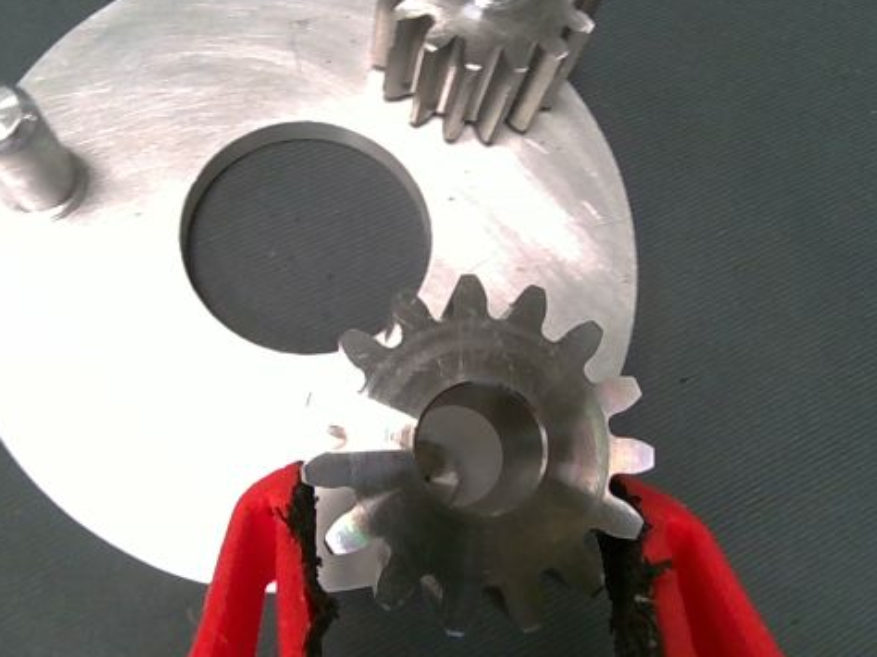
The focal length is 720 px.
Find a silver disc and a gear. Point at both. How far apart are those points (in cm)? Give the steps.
Silver disc: pixel (135, 408), depth ≈ 13.3 cm
Gear: pixel (483, 24), depth ≈ 12.8 cm
Difference in the image plane ≈ 9.4 cm
Depth difference = 13.3 − 12.8 = 0.5 cm
Straight-line distance = √(difference in the image plane² + depth difference²) = √(9.4² + 0.5²) = 9.4 cm
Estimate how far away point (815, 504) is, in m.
0.146
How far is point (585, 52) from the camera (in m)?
0.169
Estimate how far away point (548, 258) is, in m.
0.147
